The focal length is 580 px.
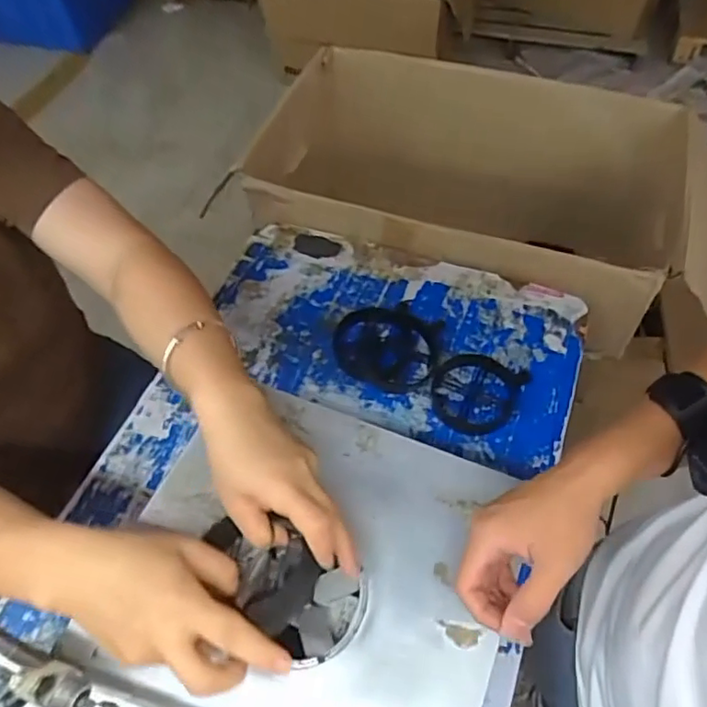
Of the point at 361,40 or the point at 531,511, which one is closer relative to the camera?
the point at 531,511

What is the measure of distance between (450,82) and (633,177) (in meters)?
0.420

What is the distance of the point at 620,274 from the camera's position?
751 mm

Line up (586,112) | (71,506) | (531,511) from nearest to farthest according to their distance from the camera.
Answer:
1. (531,511)
2. (71,506)
3. (586,112)

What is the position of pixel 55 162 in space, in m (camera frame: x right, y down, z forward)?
(-0.291, -0.188, 0.588)

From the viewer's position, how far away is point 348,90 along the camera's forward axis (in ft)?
3.654

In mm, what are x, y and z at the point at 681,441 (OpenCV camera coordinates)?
(229, 62, 393)

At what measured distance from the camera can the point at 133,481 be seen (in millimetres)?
683

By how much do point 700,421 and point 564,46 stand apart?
2555 mm

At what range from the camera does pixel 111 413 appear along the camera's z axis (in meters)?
0.936

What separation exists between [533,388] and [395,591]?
35.4cm

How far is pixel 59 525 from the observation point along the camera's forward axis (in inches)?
15.92

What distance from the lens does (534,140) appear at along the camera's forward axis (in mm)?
1086

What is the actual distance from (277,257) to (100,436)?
14.65 inches

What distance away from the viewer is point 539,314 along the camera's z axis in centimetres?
77.0

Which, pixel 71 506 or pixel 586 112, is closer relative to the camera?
pixel 71 506

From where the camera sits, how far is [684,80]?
7.374 ft

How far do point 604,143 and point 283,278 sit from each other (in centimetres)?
68.5

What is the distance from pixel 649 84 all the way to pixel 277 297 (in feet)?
7.040

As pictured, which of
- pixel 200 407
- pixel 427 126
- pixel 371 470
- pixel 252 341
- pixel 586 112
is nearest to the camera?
pixel 200 407

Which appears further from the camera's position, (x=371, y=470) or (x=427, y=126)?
(x=427, y=126)

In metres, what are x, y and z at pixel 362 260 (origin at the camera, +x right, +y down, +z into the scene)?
(0.015, -0.135, 0.842)

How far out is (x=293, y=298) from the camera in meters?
0.809
